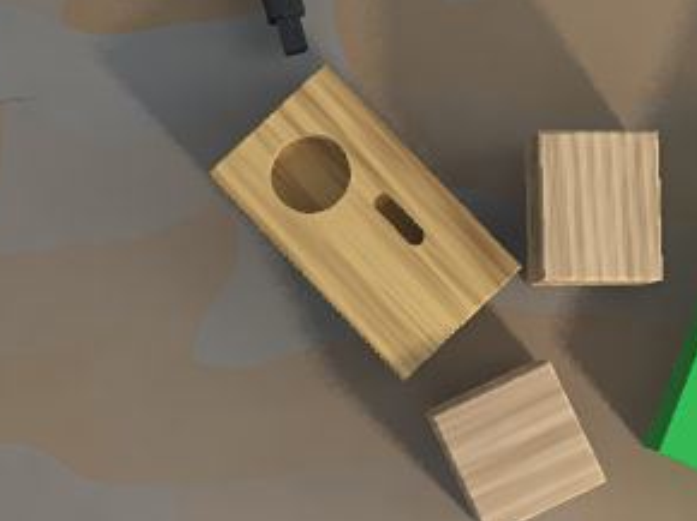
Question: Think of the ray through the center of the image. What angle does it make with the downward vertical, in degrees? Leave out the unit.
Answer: 3

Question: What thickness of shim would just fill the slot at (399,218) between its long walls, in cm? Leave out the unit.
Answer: 0.6

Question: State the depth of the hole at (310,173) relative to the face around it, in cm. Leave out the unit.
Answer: 1.2

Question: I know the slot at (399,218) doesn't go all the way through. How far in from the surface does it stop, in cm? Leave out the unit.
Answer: 0.9

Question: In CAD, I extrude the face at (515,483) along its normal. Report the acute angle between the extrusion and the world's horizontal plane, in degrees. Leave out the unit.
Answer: 90

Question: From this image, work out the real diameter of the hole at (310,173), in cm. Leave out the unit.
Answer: 2.6

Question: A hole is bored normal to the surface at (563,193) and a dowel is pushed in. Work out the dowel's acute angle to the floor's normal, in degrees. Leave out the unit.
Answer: 0

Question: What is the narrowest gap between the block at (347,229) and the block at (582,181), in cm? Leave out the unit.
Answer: 0.5

